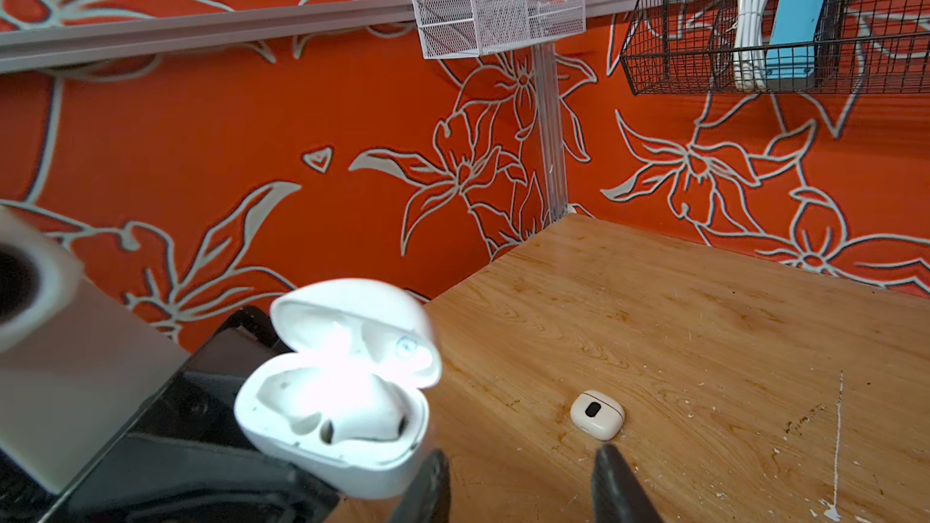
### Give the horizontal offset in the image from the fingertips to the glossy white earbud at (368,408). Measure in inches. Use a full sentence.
The side offset from the fingertips to the glossy white earbud at (368,408) works out to 1.4 inches to the left.

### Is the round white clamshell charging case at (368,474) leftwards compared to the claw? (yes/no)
yes

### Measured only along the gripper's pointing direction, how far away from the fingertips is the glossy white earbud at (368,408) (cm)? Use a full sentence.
The glossy white earbud at (368,408) lies ahead of the gripper tips, along the gripper axis, by 0.8 centimeters.

